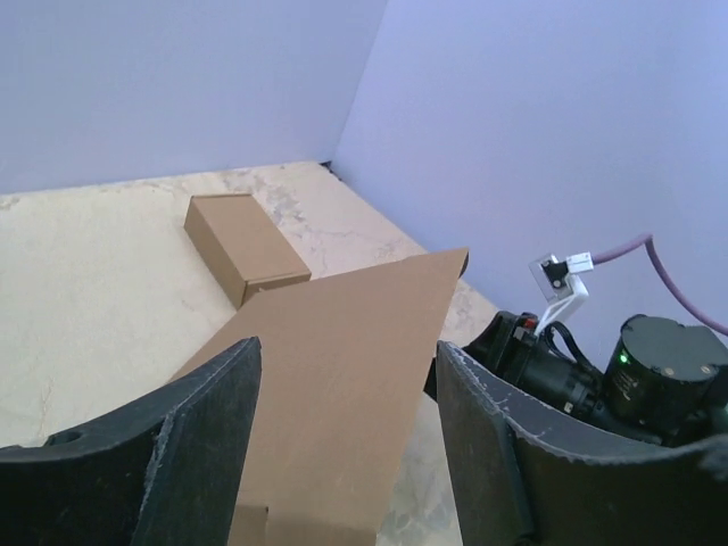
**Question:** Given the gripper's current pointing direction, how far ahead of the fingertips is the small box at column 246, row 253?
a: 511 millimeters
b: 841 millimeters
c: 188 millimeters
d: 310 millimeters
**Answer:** d

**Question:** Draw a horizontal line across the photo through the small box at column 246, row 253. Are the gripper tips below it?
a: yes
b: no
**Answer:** a

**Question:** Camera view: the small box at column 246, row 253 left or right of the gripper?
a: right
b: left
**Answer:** b

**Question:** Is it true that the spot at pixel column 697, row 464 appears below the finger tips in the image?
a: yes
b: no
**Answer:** a

